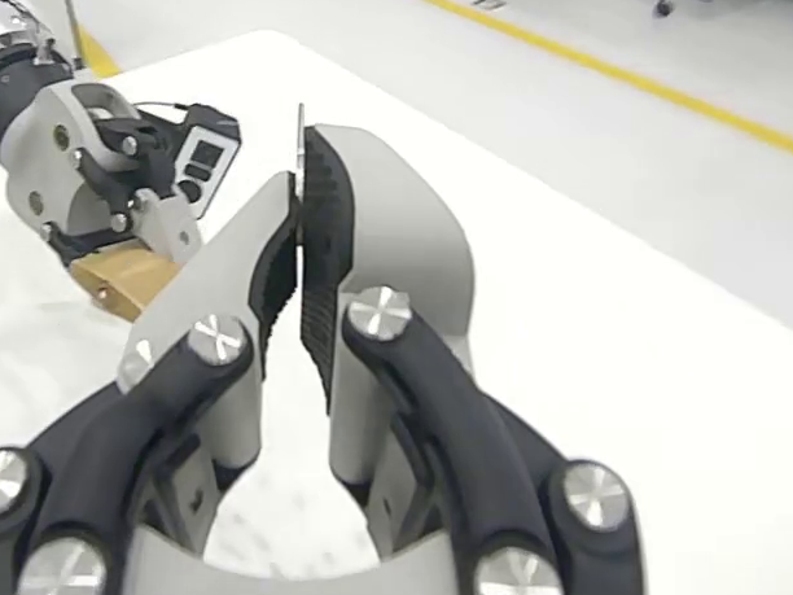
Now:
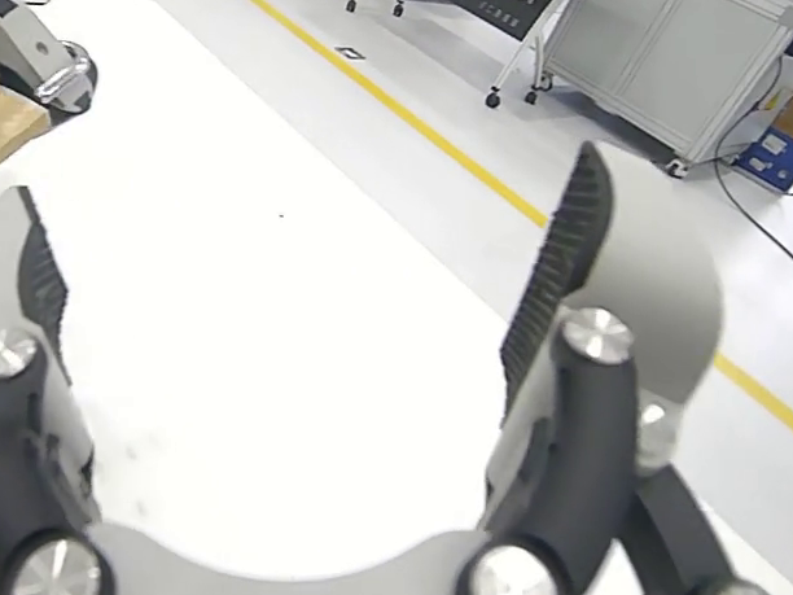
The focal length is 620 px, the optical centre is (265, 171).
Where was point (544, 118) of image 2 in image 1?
[729, 11]
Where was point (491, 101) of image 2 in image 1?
[662, 10]
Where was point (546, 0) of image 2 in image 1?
out of view
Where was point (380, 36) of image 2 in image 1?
out of view
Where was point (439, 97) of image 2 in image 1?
[600, 23]
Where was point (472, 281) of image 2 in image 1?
[688, 219]
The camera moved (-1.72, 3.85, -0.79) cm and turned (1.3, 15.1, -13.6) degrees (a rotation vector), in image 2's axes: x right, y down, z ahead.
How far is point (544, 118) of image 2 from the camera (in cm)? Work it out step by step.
Match in image 1: (729, 11)
Lens distortion: too large to triangulate
Depth by eye ≈ 279.8 cm
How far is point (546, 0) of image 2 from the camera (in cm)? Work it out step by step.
Match in image 1: out of view, so can't triangulate
Depth by eye ≈ 269.5 cm
